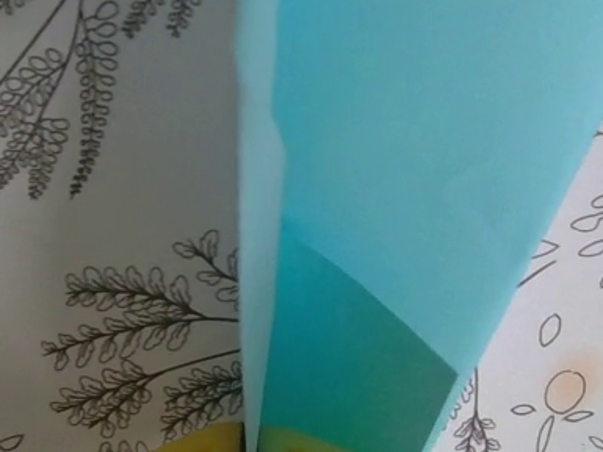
> Work out which of point x=337, y=125 and point x=525, y=363 is closer to the camera.
Point x=337, y=125
> Please tell me the depth of point x=584, y=268 as seen from the camera. Use centimetres.
12.0 cm
> Work out how far point x=525, y=363 is from point x=337, y=125. Use centimetres.
6.1 cm
> What's the z-distance of point x=478, y=279 from the camera? Use centimetres.
10.8 cm
